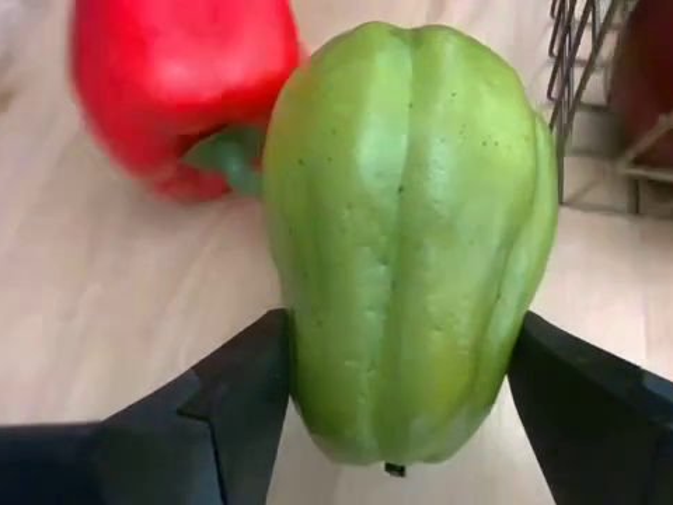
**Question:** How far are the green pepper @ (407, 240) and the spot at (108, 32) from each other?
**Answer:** Roughly 10.5 cm

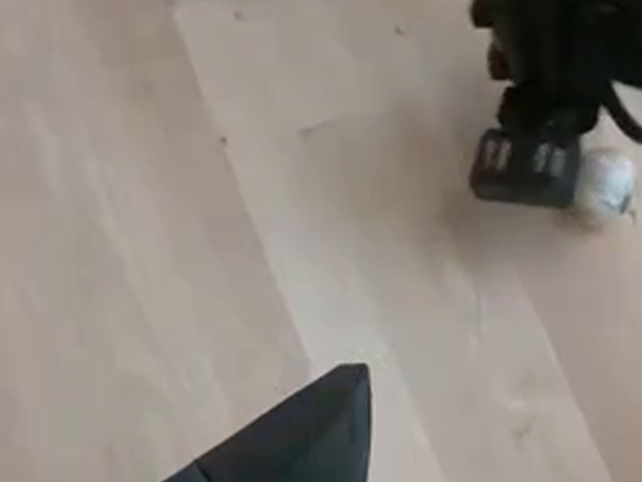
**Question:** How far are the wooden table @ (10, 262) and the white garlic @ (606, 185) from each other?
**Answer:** Roughly 34.9 cm

